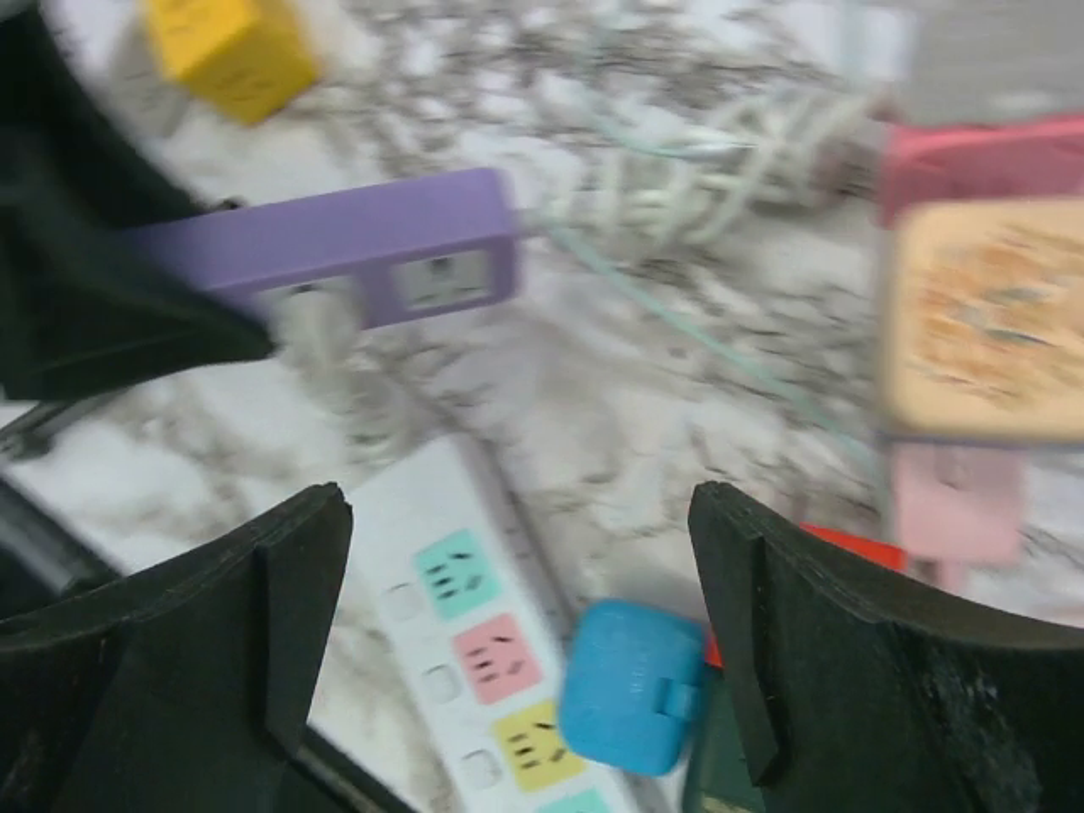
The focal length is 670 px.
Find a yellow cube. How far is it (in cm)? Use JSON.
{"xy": [243, 58], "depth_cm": 34.9}
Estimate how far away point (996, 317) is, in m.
0.153
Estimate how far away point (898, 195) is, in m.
0.239
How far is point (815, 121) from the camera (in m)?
0.286
